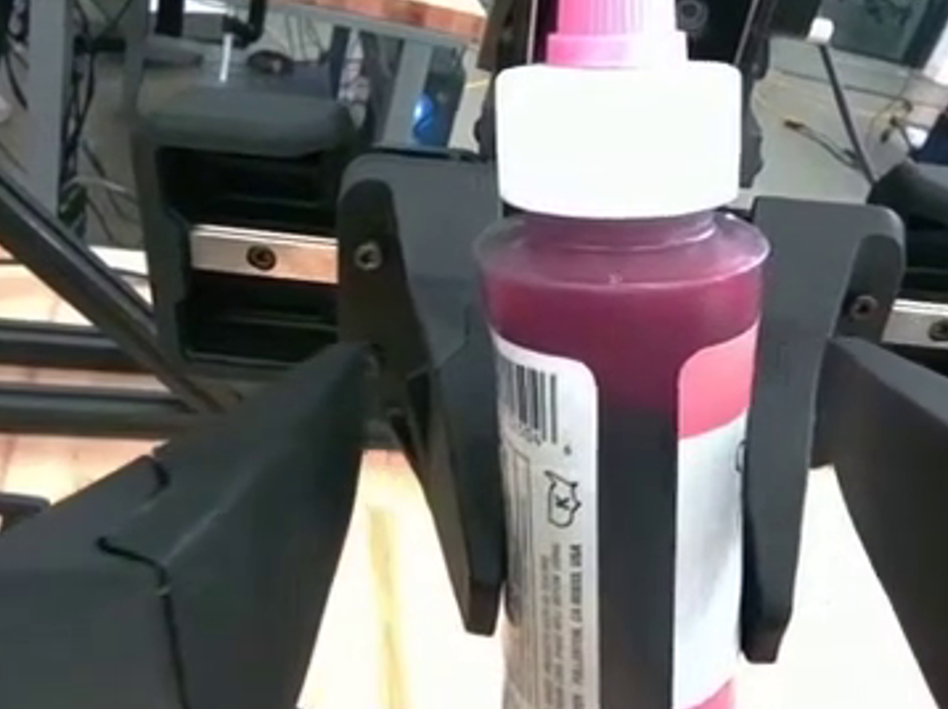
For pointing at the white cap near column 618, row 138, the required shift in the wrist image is up.
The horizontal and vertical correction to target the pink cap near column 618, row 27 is 0.2cm left and 4.5cm up.
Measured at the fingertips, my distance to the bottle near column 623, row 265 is 2.5cm.
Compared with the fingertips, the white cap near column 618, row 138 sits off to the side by 0.2cm left.
